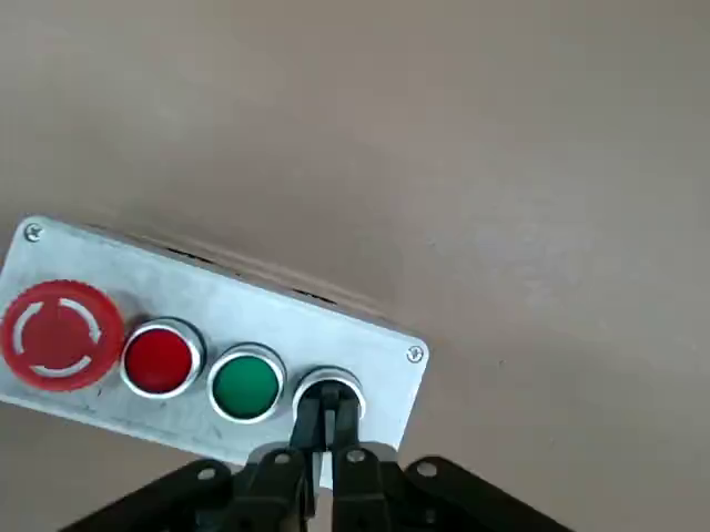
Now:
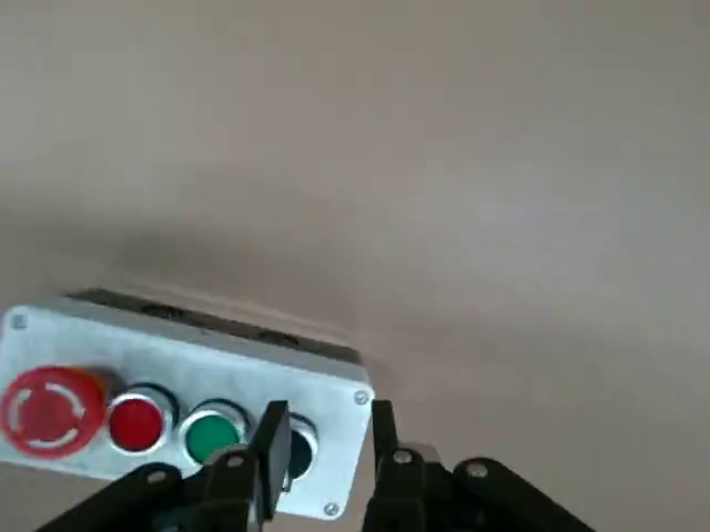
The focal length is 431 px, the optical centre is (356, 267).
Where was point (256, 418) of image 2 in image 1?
[294, 369]
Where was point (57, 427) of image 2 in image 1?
[67, 352]
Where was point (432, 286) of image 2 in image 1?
[482, 255]
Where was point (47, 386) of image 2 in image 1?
[61, 301]
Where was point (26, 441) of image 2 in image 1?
[28, 365]
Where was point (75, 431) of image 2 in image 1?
[88, 360]
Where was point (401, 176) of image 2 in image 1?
[458, 133]
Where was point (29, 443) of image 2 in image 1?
[32, 368]
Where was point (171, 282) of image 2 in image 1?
[199, 225]
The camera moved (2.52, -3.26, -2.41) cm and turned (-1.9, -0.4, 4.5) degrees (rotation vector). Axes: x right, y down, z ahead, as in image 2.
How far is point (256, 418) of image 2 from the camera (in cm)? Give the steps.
In image 1: (294, 369)
Lens distortion: small
With the camera's turn undone = (294, 369) rotated by (1.9, 0.4, -4.5) degrees = (305, 358)
Disparity in y = 358 - 418 = -60 px
Pixels from centre = 358 - 267 = 91 px
Depth = (focal length * move down - pixels from centre * move ahead) / disparity = (431 * (-3.26) - 91 * (-2.41)) / (-60) = (-1405.06 - (-219.31)) / (-60) = -1185.75 / (-60) = 19.8 cm
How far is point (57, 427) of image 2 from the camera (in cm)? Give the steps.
In image 1: (67, 352)
Lens distortion: small
With the camera's turn undone = (67, 352) rotated by (1.9, 0.4, -4.5) degrees = (80, 359)
Disparity in y = 359 - 427 = -68 px
Pixels from centre = 359 - 267 = 92 px
Depth = (focal length * move down - pixels from centre * move ahead) / disparity = (431 * (-3.26) - 92 * (-2.41)) / (-68) = (-1405.06 - (-221.72)) / (-68) = -1183.34 / (-68) = 17.4 cm
